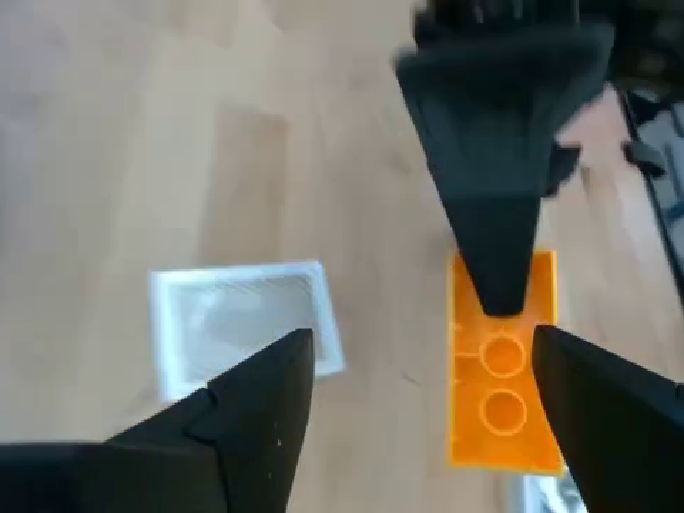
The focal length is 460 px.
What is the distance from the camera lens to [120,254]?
0.842 ft

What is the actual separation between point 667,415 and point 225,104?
312 millimetres

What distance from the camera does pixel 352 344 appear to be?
0.280 meters

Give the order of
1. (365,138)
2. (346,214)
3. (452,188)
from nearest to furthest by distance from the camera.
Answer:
(452,188) < (346,214) < (365,138)

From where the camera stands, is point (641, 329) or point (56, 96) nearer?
point (56, 96)

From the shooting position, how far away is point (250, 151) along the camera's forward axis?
311mm

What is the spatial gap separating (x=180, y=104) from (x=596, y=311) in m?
0.346

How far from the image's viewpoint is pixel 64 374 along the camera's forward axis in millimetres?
225

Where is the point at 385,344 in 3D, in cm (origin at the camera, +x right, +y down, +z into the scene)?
(2.8, 5.5, 28.7)

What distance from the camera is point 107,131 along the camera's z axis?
28.3cm

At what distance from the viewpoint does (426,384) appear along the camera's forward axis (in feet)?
0.932

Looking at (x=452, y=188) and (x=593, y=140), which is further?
(x=593, y=140)

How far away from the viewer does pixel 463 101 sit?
13.7 cm

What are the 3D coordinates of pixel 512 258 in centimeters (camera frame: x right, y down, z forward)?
(5.0, 0.1, 13.1)

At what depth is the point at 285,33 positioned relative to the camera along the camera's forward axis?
364 millimetres

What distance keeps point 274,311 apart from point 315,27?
249 millimetres

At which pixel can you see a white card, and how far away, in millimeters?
(245, 327), 244 millimeters

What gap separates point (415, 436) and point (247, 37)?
0.992 ft
